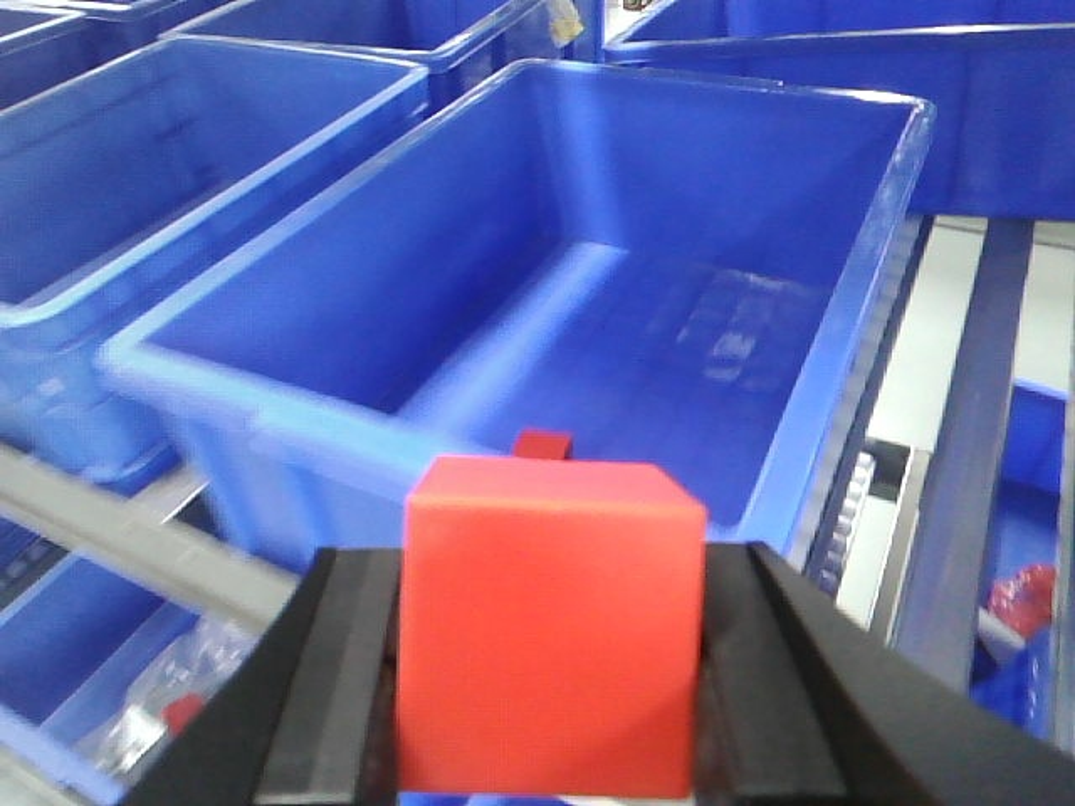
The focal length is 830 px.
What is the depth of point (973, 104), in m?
0.702
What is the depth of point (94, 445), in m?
0.537
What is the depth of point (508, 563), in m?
0.092
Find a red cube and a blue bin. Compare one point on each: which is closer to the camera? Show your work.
Red cube: at (550, 605), depth: about 9.3 cm
Blue bin: at (665, 303), depth: about 71.6 cm
Compare the depths: 9.3 < 71.6
Closer: red cube
